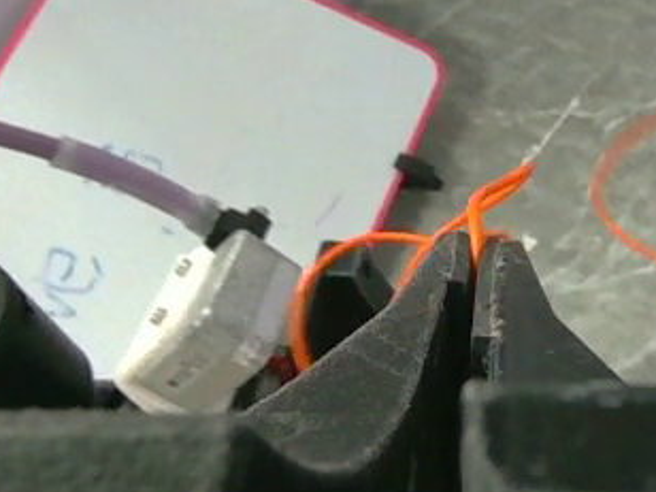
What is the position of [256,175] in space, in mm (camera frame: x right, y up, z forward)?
(-51, 54, 716)

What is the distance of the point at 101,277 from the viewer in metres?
0.696

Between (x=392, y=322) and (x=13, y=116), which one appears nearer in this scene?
(x=392, y=322)

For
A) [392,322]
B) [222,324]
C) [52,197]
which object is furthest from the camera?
[52,197]

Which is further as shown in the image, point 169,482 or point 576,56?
point 576,56

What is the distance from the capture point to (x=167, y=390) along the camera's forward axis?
0.952 ft

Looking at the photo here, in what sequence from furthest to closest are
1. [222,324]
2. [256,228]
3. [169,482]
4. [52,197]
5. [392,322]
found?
[52,197] → [256,228] → [222,324] → [392,322] → [169,482]

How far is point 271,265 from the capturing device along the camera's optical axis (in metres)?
0.291

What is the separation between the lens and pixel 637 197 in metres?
0.652

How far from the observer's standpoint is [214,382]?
0.951 feet

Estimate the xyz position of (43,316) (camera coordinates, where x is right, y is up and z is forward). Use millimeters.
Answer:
(-91, -22, 333)

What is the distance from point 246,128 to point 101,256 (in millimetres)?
136

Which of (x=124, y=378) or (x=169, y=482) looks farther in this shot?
(x=124, y=378)

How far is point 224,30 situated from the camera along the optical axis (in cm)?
73.4

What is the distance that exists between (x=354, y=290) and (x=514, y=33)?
499mm

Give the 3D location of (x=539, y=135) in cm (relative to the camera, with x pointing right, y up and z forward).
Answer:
(16.9, 8.8, 72.1)

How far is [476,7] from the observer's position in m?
0.827

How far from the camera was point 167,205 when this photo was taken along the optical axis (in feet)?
1.012

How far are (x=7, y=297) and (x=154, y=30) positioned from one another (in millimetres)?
451

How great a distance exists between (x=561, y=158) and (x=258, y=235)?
449 mm

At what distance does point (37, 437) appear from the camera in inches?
1.48

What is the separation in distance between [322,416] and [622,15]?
28.67 inches
